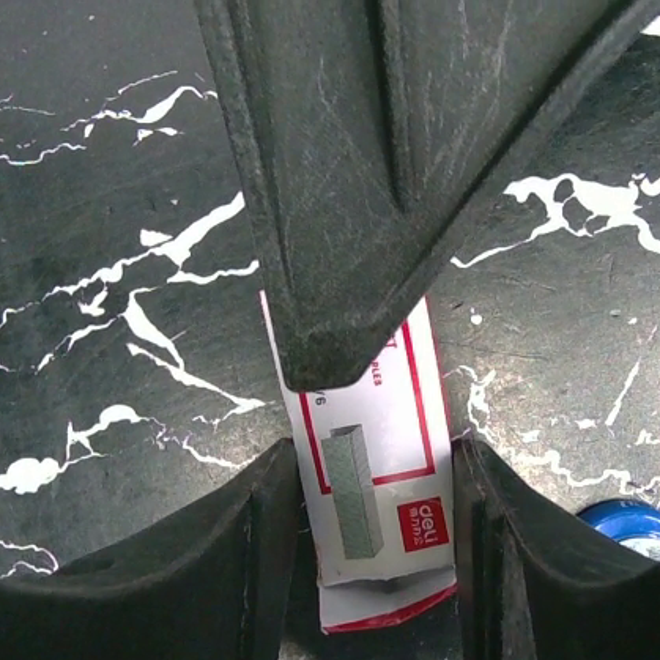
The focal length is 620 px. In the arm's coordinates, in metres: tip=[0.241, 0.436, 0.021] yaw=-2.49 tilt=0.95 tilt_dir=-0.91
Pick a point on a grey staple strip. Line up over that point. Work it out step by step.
Grey staple strip: at (344, 449)
Spot straight below the gripper: (380, 450)
Error right in the image ≈ -0.007 m
Error up in the image ≈ 0.000 m
Image right, in the arm's axes = (cos(yaw), sin(yaw)) = (cos(-2.49), sin(-2.49)) = (-0.795, -0.606)
Image up, in the arm's axes = (-sin(yaw), cos(yaw)) = (0.606, -0.795)
Move = error right × image right + error up × image up = -0.007 × (-0.795, -0.606) + 0.000 × (0.606, -0.795) = (0.006, 0.004) m
Goal = tip + move = (0.241, 0.436) + (0.006, 0.004) = (0.247, 0.440) m
Length of the move = √(0.006² + 0.004²) = 0.007 m
Lined up already (within 0.02 m)? 0.007 < 0.02, so yes
